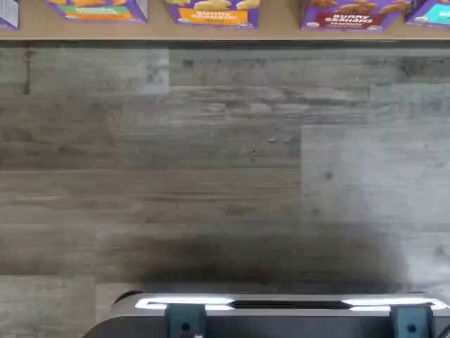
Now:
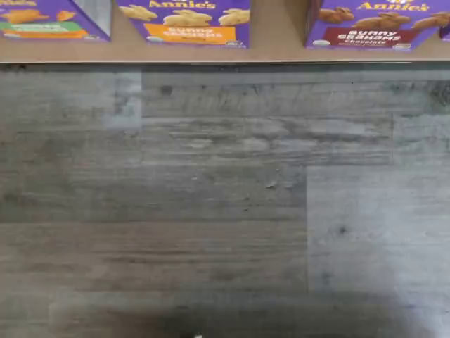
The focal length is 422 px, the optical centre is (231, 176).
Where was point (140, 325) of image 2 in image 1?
[169, 250]
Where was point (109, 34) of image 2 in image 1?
[146, 16]
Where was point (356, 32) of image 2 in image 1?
[339, 16]
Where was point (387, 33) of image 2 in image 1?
[362, 17]
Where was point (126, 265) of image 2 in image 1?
[157, 203]
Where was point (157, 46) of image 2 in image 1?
[185, 26]
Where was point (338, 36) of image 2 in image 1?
[325, 19]
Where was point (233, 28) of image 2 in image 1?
[246, 12]
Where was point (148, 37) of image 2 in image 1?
[178, 19]
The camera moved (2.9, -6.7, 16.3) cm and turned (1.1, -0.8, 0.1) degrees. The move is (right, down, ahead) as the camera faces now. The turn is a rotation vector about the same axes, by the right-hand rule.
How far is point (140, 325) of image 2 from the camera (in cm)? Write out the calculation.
In image 1: (169, 250)
Lens distortion: small
Corrected for the turn = (169, 250) rotated by (-1.1, 0.8, -0.1) degrees = (175, 258)
Parallax in y = 258 - 325 = -67 px
Pixels from centre = 258 - 176 = 82 px
Depth = (focal length × move down - pixels from centre × move ahead) / parallax = (422 × (-6.7) - 82 × 16.3) / (-67) = (-2827.4 - 1336.6) / (-67) = -4164 / (-67) = 62.1 cm
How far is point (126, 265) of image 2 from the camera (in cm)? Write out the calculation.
In image 1: (157, 203)
Lens distortion: small
Corrected for the turn = (157, 203) rotated by (-1.1, 0.8, -0.1) degrees = (163, 211)
Parallax in y = 211 - 265 = -54 px
Pixels from centre = 211 - 176 = 35 px
Depth = (focal length × move down - pixels from centre × move ahead) / parallax = (422 × (-6.7) - 35 × 16.3) / (-54) = (-2827.4 - 570.5) / (-54) = -3397.9 / (-54) = 62.9 cm
